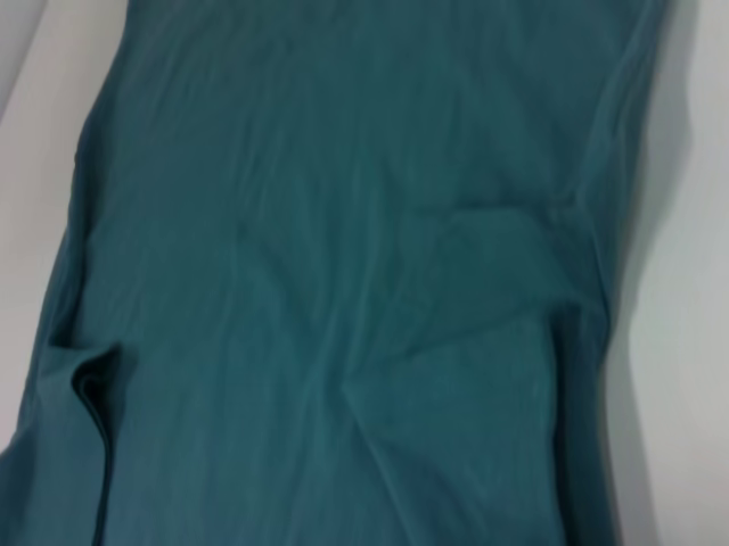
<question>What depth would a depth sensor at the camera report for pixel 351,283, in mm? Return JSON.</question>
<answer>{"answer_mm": 311}</answer>
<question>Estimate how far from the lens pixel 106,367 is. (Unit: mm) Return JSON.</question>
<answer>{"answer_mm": 437}</answer>
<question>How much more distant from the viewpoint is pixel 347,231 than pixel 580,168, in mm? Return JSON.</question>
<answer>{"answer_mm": 73}</answer>
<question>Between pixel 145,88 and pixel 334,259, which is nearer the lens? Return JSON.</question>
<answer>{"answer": "pixel 334,259"}</answer>
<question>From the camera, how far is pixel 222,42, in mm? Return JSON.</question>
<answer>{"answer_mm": 535}</answer>
